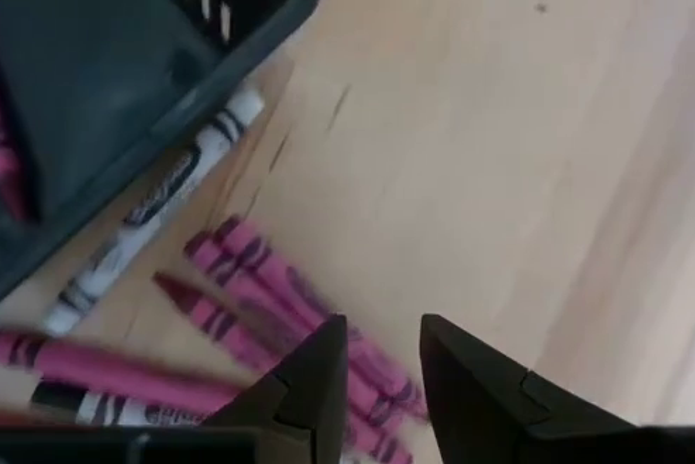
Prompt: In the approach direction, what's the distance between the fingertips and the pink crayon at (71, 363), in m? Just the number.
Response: 0.008

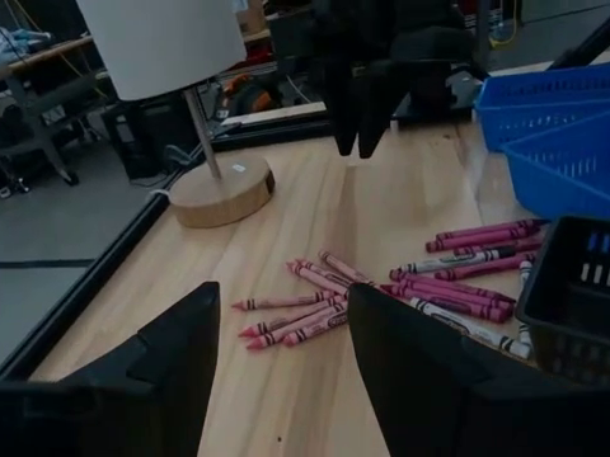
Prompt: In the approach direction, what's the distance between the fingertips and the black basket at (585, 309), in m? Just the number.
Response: 0.145

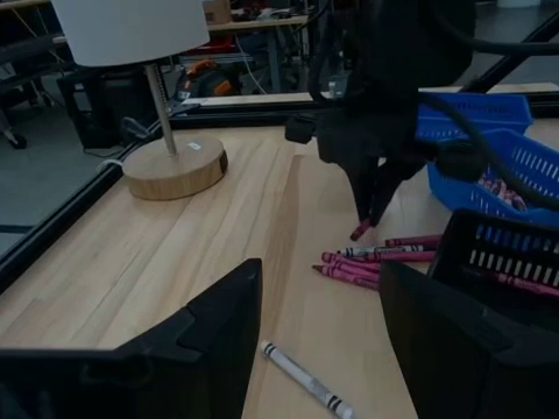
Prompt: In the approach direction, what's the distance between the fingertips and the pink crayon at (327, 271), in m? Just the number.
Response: 0.207

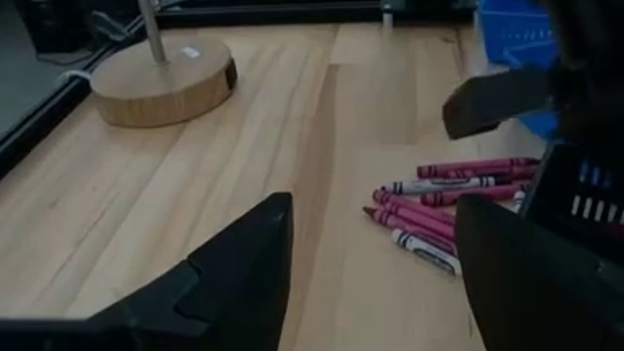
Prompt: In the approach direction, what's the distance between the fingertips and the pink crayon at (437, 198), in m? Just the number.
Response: 0.224

